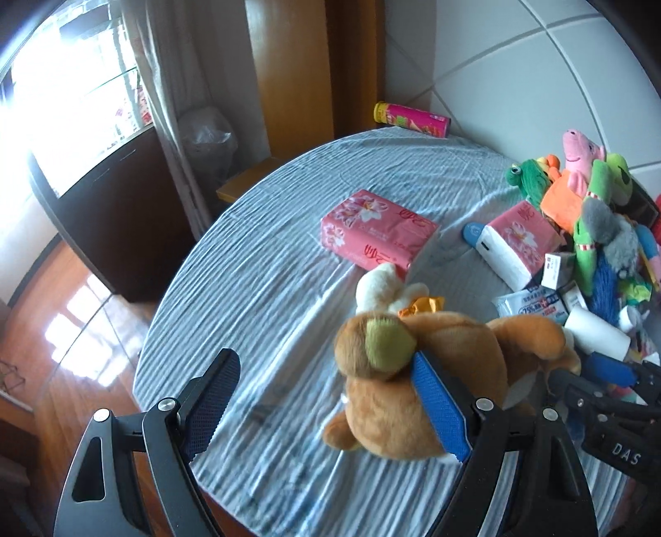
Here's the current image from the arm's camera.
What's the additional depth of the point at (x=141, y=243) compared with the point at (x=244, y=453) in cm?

95.8

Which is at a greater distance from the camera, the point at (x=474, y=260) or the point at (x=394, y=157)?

point at (x=394, y=157)

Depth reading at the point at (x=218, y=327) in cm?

26.7

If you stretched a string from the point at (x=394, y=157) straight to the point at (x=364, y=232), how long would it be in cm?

31.0

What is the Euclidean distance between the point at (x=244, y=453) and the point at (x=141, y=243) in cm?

140.8

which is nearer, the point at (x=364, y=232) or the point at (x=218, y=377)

point at (x=218, y=377)

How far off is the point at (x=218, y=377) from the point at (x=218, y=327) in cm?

19.4

